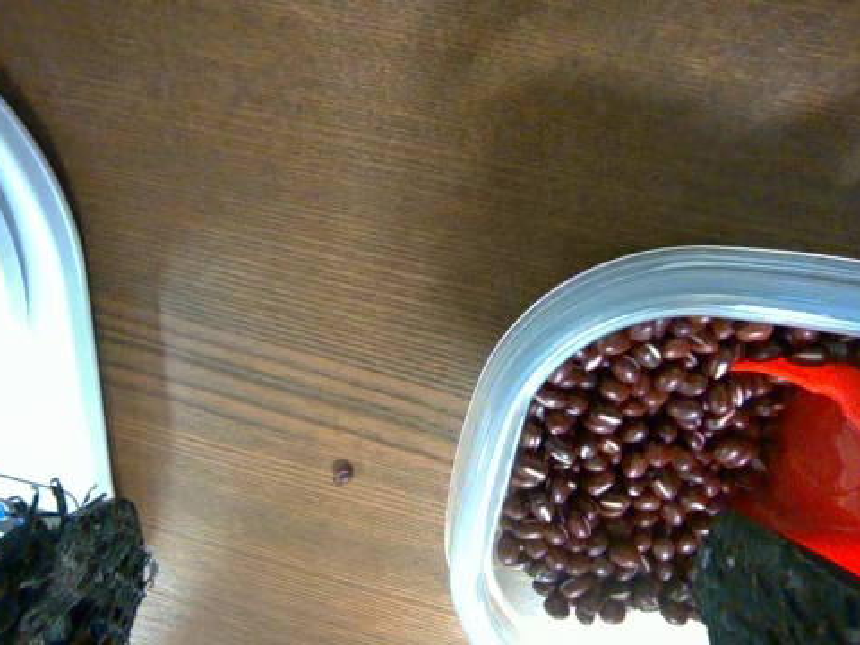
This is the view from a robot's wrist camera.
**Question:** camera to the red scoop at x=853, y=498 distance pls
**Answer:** 12.7 cm

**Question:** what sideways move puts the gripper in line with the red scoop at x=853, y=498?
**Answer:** right 9.4 cm

